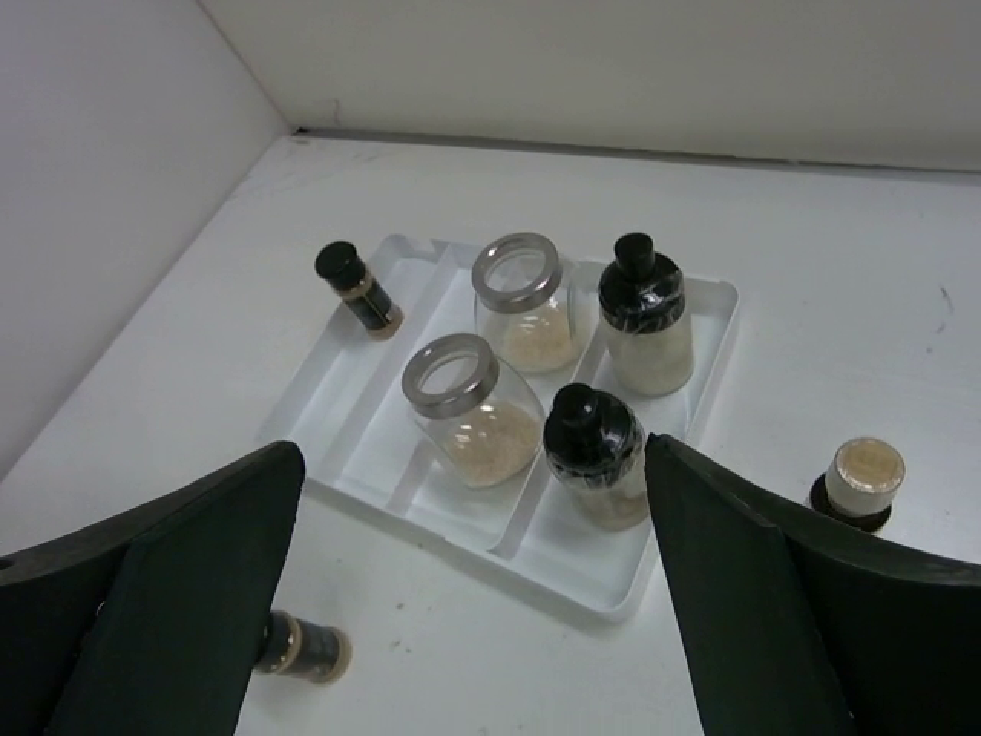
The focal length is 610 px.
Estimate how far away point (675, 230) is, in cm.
56.6
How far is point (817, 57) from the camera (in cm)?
49.3
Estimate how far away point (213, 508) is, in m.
0.103
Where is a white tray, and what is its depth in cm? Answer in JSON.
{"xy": [342, 410], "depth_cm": 57.6}
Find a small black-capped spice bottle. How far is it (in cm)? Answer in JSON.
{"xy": [339, 264], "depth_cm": 52.3}
